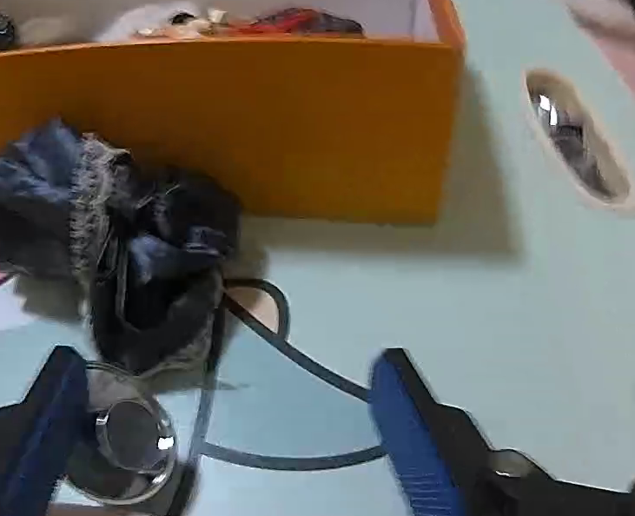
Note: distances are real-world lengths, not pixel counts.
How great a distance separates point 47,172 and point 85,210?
2.1cm

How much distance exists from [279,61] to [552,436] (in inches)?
4.98

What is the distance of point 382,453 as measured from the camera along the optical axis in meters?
0.132

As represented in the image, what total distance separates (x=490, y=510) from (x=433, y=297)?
9.6 cm

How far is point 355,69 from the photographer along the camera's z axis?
5.35 inches

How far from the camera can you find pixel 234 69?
13.8cm

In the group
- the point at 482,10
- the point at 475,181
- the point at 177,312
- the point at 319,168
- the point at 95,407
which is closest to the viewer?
the point at 95,407

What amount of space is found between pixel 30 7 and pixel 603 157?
0.305 meters

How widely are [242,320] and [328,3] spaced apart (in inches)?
6.48

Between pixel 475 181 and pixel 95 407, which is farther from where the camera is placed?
pixel 475 181

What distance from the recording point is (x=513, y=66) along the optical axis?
10.10 inches

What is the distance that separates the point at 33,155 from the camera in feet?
0.469

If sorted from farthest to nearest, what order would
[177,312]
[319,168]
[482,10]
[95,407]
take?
[482,10] → [319,168] → [177,312] → [95,407]

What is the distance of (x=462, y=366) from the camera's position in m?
0.148

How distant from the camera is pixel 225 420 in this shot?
138mm

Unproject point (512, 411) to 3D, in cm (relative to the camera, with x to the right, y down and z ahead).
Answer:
(5.5, 4.3, 13.8)

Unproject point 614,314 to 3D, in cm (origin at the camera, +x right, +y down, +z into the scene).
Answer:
(9.9, 2.0, 15.7)

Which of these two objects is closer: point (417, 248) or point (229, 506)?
point (229, 506)

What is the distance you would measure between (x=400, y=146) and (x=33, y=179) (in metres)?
0.110

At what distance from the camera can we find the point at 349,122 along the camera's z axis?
15.1 centimetres

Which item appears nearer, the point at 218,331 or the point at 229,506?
the point at 229,506

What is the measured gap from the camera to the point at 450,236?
0.594 feet

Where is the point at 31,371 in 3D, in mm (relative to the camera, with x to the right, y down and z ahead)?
(-86, 36, 144)
